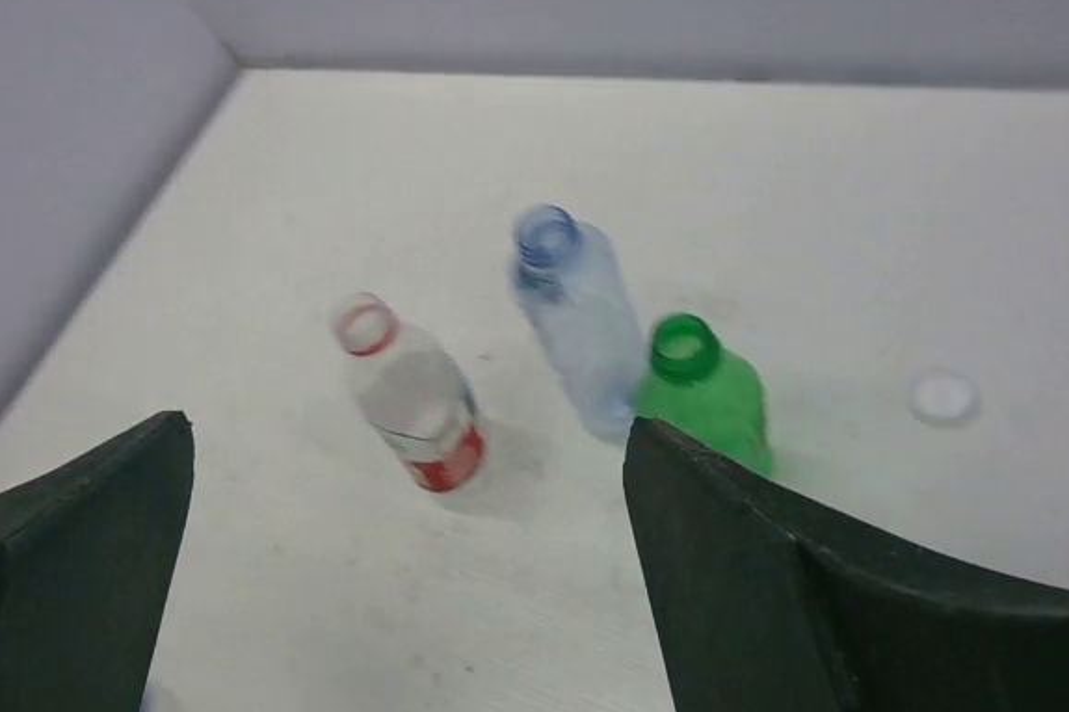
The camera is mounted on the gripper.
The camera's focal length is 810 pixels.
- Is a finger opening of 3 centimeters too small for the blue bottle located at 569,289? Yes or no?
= yes
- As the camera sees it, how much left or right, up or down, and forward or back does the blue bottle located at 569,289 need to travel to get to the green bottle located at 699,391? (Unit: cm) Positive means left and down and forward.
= [-5.2, +4.7, -3.3]
